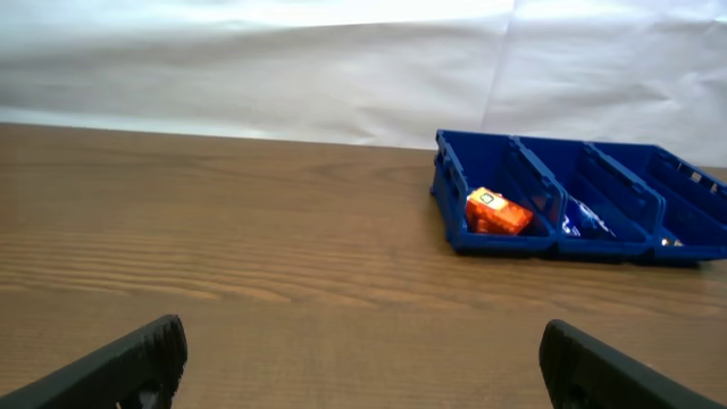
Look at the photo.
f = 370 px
Compute the lateral displacement of the orange candy at (495, 216) from the center of the fingertips.
right: 0.128m
What forward advance puts the fingertips level with the blue three-compartment tray at (657, 200)?
0.269m
Relative to the gripper, is the blue three-compartment tray at (657, 200) on the left?
no
Does the TCP fall short of the orange candy at (495, 216) after 0.6m along its heading?
no
